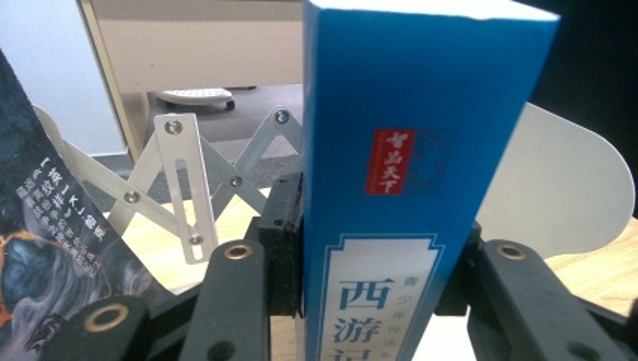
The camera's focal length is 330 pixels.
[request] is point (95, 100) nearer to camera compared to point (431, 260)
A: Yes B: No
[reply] B: No
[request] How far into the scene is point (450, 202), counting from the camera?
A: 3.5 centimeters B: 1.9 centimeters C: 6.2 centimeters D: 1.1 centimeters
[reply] C: 6.2 centimeters
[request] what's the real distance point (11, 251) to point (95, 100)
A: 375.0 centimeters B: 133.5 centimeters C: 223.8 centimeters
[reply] B: 133.5 centimeters
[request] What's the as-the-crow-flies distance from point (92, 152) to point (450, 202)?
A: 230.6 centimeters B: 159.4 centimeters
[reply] B: 159.4 centimeters
